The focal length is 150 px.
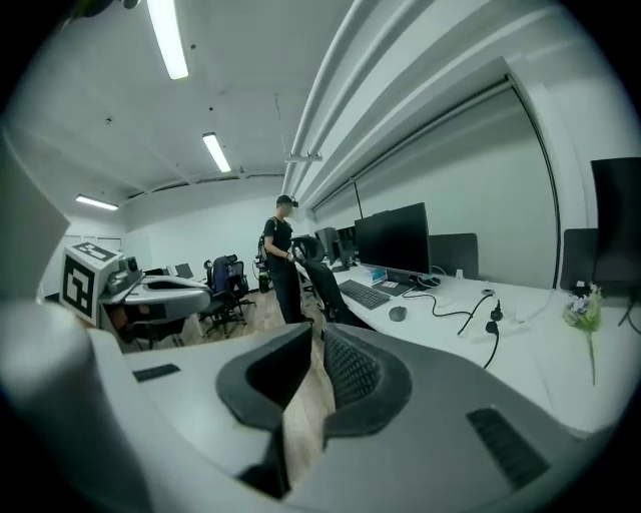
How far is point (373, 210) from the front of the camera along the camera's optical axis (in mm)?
1632

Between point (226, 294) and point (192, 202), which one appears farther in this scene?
point (192, 202)

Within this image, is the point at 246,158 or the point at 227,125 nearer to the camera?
the point at 227,125

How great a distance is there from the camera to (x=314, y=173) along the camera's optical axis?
6.727ft

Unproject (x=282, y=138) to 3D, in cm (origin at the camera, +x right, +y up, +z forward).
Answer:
(-74.4, 228.4, 261.0)

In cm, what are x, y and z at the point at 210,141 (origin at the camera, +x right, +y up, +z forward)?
(-156.9, 158.3, 161.4)

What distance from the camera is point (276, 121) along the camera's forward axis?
2.102 meters

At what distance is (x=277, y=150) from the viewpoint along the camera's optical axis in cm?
302.9

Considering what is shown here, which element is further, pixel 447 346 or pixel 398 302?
pixel 398 302

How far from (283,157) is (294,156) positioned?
2.468 meters

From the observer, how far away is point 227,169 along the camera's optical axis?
2.583 metres

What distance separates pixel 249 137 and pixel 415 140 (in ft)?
9.351

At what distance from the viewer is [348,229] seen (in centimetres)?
227.8

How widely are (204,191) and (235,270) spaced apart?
2.744 metres

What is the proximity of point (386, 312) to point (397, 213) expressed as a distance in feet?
1.535

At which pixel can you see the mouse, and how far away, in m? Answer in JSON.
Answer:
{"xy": [398, 314], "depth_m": 0.539}

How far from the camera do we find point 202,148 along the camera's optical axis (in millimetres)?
2208

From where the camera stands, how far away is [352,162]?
143.0cm
